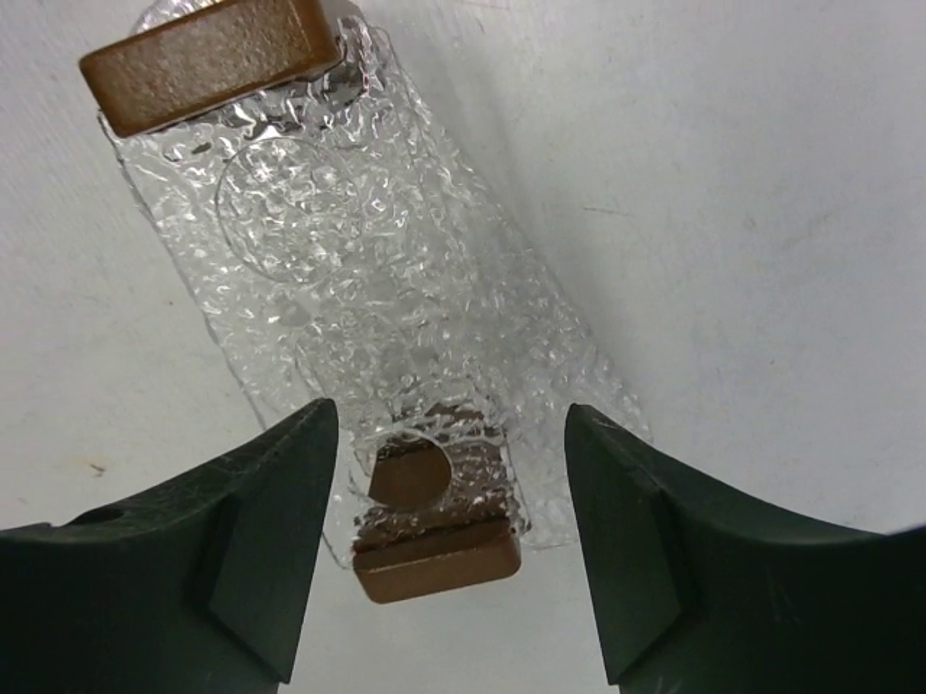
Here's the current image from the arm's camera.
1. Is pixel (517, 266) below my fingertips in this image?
No.
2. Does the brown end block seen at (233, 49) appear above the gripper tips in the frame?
Yes.
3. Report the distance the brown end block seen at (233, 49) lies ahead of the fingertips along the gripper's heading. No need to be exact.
2 inches.
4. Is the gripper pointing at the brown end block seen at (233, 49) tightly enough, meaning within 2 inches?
No.
